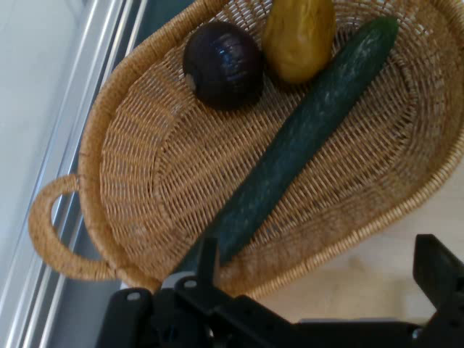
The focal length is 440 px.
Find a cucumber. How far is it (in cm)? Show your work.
Pixel: (289, 149)
Endpoints: (285, 122), (319, 148)
Span in the image = sqrt((319 - 285)**2 + (148 - 122)**2) = 43 px
True span ~ 3.7 cm
Distance = focal length * true span / span in the image = 440 * 3.7 / 43 = 37.9 cm
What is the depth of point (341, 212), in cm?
38.8
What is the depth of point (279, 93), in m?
0.44
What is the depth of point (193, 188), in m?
0.45
